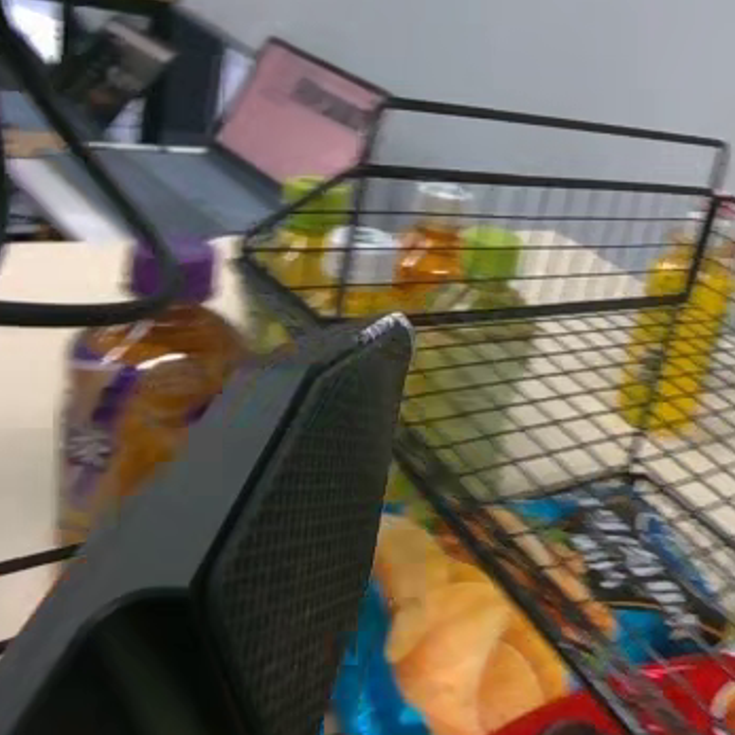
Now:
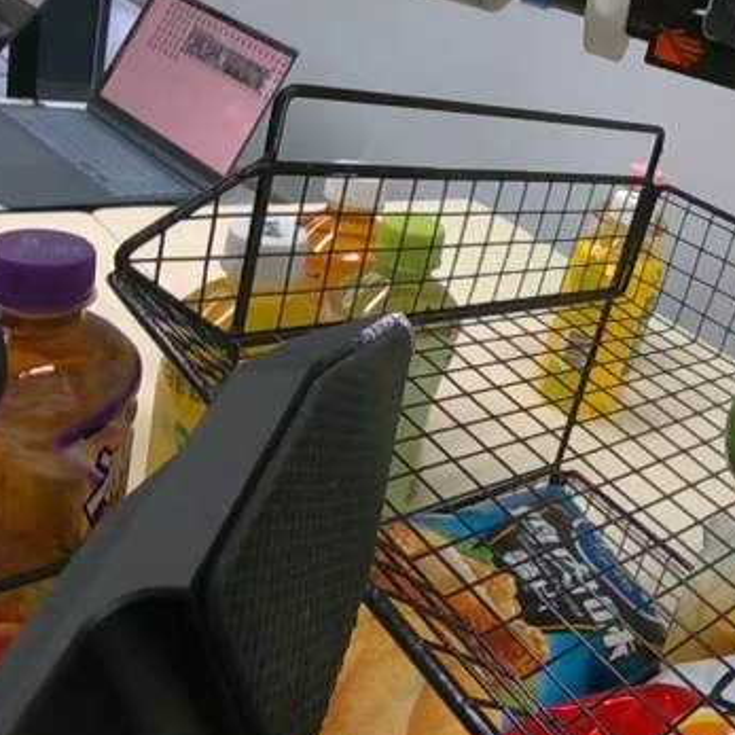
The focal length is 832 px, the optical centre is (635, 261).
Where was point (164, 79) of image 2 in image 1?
[273, 124]
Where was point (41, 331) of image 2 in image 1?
[170, 323]
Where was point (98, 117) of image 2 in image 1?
[214, 160]
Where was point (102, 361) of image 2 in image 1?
[221, 350]
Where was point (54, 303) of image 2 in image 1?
[181, 296]
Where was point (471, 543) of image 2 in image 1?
[553, 528]
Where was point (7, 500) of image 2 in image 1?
[140, 471]
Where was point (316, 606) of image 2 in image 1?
on the gripper
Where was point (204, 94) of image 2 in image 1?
[307, 136]
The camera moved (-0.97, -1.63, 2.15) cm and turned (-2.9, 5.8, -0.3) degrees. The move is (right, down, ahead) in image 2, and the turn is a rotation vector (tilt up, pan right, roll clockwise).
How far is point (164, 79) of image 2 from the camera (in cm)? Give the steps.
Same point in image 1: (273, 124)
Lens distortion: small
With the camera's turn undone = (273, 124) rotated by (2.9, -5.8, 0.3) degrees = (164, 70)
Parallax in y = 70 - 79 = -9 px, too small to triangulate
Depth by eye: about 106.1 cm
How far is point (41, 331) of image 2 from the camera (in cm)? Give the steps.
Same point in image 1: (170, 323)
Lens distortion: too large to triangulate
Depth by eye: about 26.5 cm
